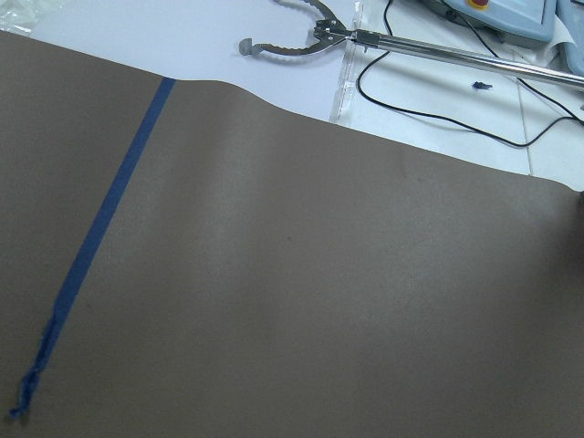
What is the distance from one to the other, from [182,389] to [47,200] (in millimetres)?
148

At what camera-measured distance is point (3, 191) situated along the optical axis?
269 mm

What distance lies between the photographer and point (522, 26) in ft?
2.04

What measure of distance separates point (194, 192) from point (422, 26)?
0.51m

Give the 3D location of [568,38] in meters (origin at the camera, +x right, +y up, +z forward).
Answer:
(0.408, 0.270, 0.623)

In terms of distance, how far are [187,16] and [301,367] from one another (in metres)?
0.47

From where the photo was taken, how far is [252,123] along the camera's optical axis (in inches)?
13.27

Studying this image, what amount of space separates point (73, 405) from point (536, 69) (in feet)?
2.00

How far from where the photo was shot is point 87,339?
0.24 m

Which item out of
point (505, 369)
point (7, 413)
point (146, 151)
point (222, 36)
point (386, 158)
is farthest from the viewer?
point (222, 36)

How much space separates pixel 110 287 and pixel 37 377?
0.06m

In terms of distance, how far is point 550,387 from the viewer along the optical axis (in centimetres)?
27.7

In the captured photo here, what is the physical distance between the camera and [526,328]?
0.970ft

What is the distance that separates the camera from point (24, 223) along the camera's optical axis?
0.859ft

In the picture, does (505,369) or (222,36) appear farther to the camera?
(222,36)

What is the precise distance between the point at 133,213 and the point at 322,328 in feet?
0.47

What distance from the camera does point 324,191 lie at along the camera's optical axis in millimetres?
319

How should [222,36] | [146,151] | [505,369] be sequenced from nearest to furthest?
[505,369] → [146,151] → [222,36]

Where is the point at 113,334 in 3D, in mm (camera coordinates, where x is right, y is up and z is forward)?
(-102, -64, 241)

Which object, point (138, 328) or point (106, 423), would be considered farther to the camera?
point (138, 328)

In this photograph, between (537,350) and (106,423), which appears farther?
(537,350)

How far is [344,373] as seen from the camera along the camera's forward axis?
25.6cm

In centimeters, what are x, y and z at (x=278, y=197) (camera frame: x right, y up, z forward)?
(-1.0, 1.7, 30.8)
